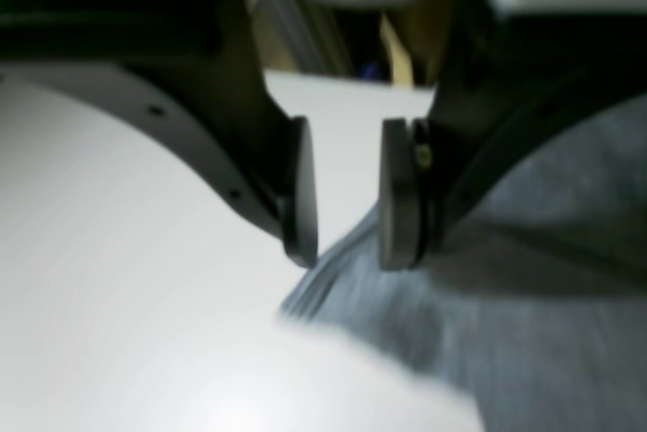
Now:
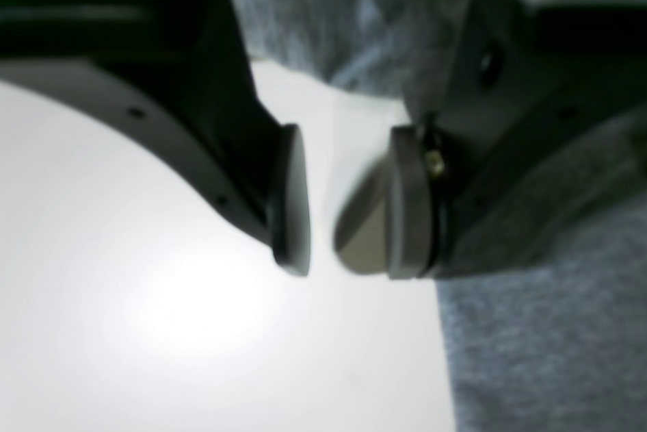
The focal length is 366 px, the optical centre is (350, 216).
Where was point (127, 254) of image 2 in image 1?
out of view
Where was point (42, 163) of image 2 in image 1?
[166, 391]
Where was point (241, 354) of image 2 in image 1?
out of view
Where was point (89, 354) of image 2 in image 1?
out of view
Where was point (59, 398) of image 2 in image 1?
out of view
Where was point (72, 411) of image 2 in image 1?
out of view
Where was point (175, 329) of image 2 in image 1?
out of view
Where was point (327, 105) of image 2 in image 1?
[415, 393]
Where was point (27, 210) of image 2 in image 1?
out of view
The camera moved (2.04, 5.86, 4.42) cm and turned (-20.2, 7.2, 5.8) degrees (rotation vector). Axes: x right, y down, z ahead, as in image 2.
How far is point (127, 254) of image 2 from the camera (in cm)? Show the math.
Match in image 1: out of view, so can't triangulate
Estimated depth ≈ 15.4 cm
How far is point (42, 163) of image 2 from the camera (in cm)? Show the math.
Match in image 1: (166, 391)
Lens distortion: small
Corrected for the turn = (166, 391) rotated by (20.2, -7.2, -5.8) degrees = (140, 275)
Shift in y = 275 - 163 = 112 px
Pixels from centre = 275 - 216 = 59 px
Depth = (focal length * move down - pixels from centre * move ahead) / shift = (366 * 5.86 - 59 * 4.42) / 112 = (2144.76 - 260.78) / 112 = 1883.98 / 112 = 16.8 cm
